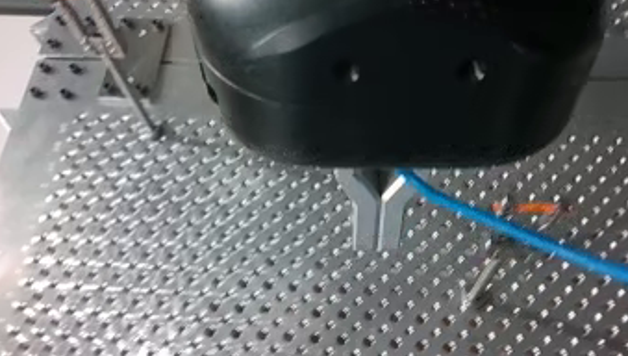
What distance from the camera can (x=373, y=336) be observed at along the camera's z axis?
41.6cm

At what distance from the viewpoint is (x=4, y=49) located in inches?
24.22

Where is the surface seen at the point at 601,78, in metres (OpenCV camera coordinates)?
(0.264, -0.091, 0.517)

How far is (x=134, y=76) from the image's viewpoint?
21.37 inches

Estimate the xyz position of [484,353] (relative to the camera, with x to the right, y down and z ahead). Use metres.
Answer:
(0.125, 0.128, 0.404)

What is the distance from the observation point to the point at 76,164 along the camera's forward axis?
50.8cm

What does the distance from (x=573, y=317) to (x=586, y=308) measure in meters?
0.013

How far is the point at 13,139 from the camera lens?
522mm

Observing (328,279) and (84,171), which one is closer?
(328,279)

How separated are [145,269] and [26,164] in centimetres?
15.6

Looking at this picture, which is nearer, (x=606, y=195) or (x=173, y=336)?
(x=173, y=336)

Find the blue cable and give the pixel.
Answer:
[564,249]

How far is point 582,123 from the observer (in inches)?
19.47

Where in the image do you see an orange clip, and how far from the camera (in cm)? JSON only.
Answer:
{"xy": [528, 210], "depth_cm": 44.7}

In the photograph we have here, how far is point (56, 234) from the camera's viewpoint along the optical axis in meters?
0.474

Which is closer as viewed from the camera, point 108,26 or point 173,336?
point 108,26

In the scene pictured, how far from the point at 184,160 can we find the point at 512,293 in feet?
0.974

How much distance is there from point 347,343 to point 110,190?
242mm

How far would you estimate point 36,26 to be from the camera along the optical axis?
2.002 ft
